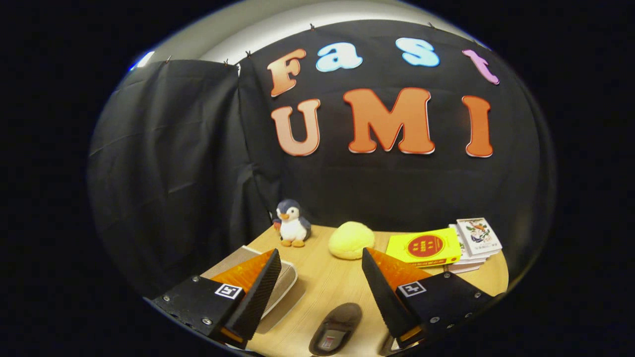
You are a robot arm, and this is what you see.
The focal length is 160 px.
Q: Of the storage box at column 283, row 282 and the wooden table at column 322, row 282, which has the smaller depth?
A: storage box
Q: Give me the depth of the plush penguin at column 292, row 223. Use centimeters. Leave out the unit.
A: 66.6
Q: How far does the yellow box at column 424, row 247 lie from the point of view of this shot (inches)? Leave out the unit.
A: 17.2
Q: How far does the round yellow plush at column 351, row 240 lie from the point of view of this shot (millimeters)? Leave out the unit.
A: 529
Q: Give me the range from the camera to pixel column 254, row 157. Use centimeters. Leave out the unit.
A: 103.8
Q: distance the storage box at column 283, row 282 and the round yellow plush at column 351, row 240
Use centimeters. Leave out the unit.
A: 28.8
